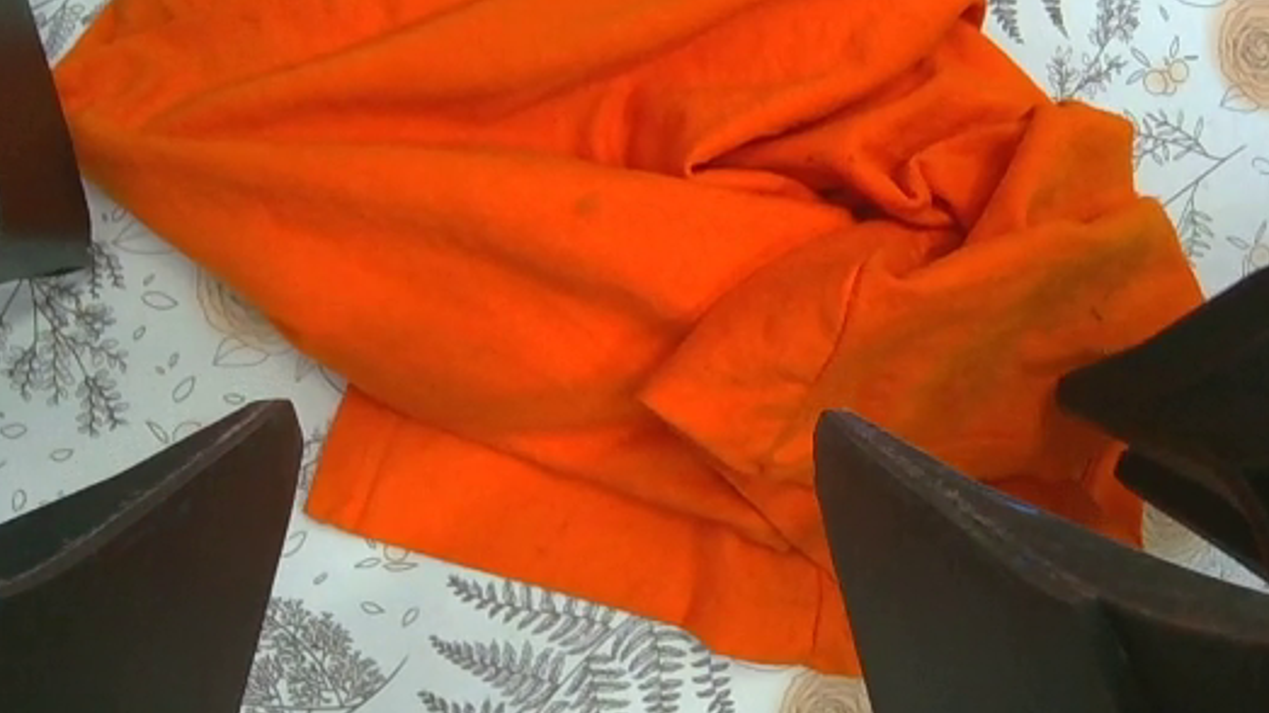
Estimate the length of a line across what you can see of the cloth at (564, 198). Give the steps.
Actual span ≈ 31.9 cm
Edges: (80, 41), (1077, 364)
Span in the image = √((1077 − 80)² + (364 − 41)²) = 1048 px
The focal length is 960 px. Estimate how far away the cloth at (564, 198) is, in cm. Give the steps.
Depth = focal length × actual span ÷ span in the image = 960 × 31.9 ÷ 1048 = 29.2 cm
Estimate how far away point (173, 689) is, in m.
0.10
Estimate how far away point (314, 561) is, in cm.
29.4
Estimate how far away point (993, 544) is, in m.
0.09
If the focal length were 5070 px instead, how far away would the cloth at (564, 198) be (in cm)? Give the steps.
Depth = focal length × actual span ÷ span in the image = 5070 × 31.9 ÷ 1048 = 154.3 cm
